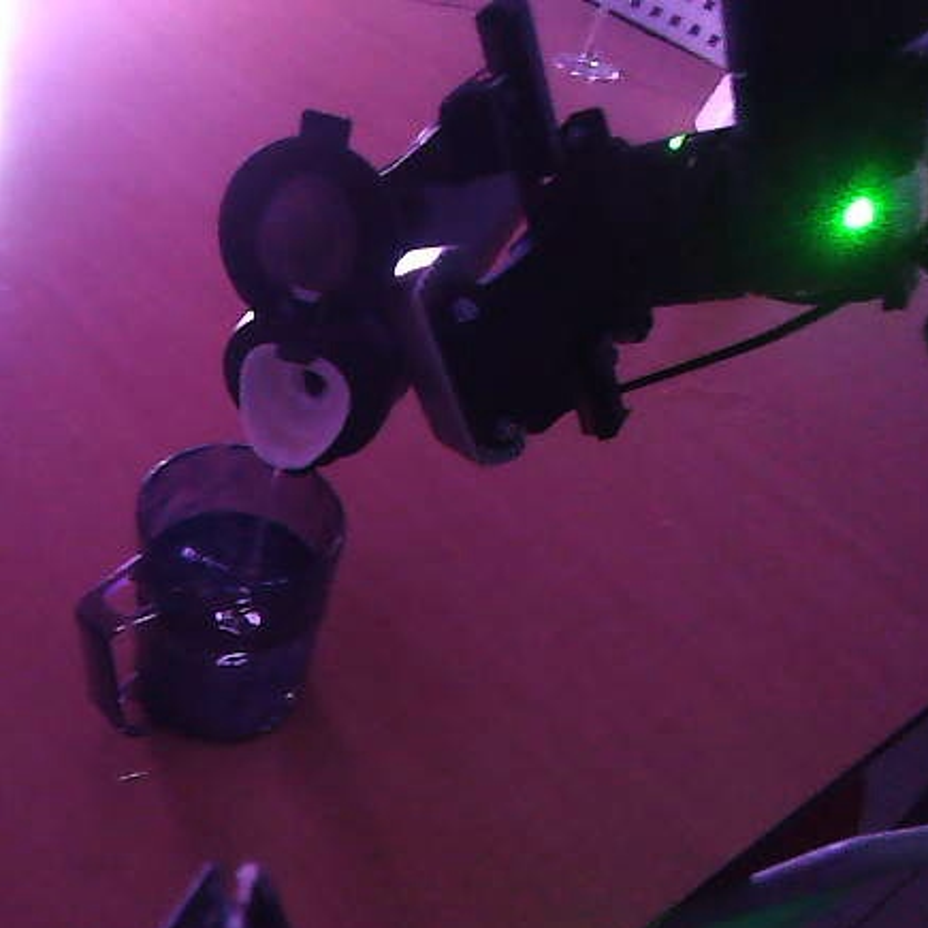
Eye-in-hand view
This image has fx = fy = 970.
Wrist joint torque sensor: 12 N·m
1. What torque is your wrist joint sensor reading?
My wrist joint torque sensor reads 12 N·m.
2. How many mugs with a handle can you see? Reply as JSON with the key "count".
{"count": 1}
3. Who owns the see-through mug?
Can't tell from the photo.
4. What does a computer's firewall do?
A firewall monitors network traffic and blocks connections that its rules don't allow.
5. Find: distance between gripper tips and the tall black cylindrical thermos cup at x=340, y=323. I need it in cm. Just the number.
24.8
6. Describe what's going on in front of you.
A black robotic arm is tipping a dark container with an open lid over a see-through mug that already holds liquid. They are above a flat surface lit in pink and purple, and a green light glows on the arm. The foot of a stemmed glass is visible at the back.
